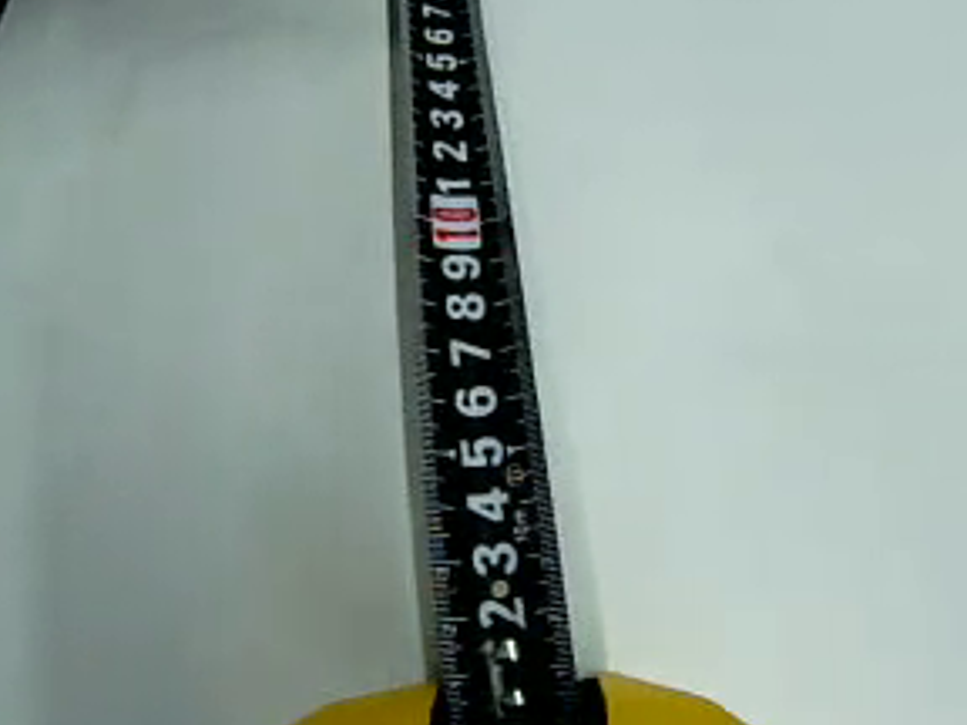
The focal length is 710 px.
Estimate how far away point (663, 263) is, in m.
0.160
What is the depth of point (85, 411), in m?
0.149
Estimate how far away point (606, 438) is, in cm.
14.5
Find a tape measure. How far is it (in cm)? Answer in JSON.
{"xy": [485, 508], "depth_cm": 11.7}
